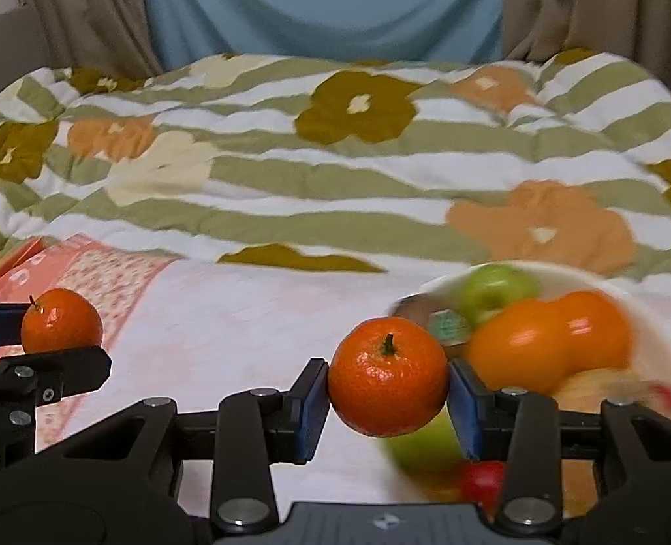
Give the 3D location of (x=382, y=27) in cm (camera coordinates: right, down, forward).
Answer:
(13.3, -75.0, 135.3)

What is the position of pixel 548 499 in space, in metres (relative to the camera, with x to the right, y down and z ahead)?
(0.029, 0.032, 0.058)

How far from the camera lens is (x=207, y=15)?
1.415 meters

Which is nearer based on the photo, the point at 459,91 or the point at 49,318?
the point at 49,318

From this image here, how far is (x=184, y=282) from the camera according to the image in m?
0.399

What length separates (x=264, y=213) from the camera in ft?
2.576

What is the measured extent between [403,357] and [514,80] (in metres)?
1.118

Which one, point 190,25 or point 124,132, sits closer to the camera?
point 124,132

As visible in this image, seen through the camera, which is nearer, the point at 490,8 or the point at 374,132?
the point at 374,132

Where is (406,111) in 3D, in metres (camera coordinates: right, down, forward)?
(0.130, -0.301, 0.867)

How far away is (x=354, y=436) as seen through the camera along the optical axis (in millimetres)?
277

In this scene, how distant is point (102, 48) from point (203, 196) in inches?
39.05

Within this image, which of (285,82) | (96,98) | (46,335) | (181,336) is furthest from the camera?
(96,98)

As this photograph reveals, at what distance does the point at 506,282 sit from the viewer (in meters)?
0.280

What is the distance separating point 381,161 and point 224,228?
0.950 feet

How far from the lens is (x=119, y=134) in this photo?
1008 millimetres

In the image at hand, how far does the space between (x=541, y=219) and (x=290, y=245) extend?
37.6cm

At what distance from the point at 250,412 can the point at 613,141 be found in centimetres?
99.9

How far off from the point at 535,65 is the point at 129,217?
104.2 centimetres

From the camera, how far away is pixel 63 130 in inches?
38.95

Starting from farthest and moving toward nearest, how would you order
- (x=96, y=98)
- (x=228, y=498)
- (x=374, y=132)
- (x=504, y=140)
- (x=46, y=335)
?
1. (x=96, y=98)
2. (x=374, y=132)
3. (x=504, y=140)
4. (x=46, y=335)
5. (x=228, y=498)

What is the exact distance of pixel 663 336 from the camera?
0.254 metres

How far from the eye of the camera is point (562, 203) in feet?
2.254
